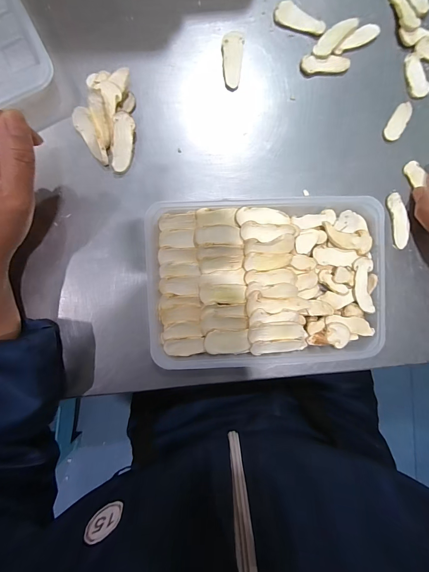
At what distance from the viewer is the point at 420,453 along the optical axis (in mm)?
1086

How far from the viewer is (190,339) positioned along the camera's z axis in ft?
0.925

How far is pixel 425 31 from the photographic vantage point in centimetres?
30.3

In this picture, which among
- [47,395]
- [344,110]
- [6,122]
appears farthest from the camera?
[344,110]

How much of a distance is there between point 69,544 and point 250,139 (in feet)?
1.231

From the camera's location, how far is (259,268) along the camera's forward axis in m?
0.281

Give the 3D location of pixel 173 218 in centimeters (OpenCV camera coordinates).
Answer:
(-3.8, -6.4, 27.6)

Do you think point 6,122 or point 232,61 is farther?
point 232,61

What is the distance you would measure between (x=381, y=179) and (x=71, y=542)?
1.377 feet

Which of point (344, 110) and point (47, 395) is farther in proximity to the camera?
point (344, 110)

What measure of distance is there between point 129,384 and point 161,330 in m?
0.083

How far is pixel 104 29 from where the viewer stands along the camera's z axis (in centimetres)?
28.8

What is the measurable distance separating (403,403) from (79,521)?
4.174ft

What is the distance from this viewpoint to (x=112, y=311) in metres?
0.301

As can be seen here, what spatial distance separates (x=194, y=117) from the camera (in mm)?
296

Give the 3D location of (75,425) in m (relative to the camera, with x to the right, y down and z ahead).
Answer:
(-0.489, 0.491, 1.028)

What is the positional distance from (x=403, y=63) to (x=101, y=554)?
514 millimetres

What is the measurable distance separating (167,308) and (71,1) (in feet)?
1.029

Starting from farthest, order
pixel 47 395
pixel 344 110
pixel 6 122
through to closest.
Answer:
1. pixel 344 110
2. pixel 47 395
3. pixel 6 122

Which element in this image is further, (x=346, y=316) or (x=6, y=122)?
(x=346, y=316)

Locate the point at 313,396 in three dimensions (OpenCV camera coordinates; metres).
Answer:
(0.134, 0.150, 0.394)

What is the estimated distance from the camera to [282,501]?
20.6 centimetres

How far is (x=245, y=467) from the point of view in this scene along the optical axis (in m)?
0.229
